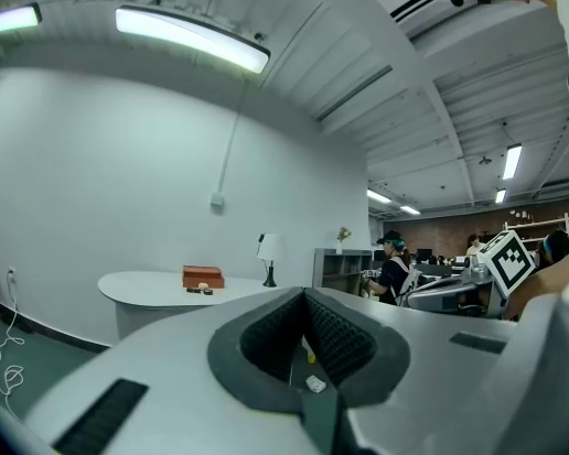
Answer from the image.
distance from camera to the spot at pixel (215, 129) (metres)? 1.240 metres
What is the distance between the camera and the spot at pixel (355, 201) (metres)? 2.117 metres
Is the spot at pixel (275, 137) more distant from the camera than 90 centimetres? Yes
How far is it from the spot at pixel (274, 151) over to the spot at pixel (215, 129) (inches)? 22.8 inches
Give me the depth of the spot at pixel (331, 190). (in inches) 74.3 inches
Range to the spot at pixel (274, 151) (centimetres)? 151.9 centimetres
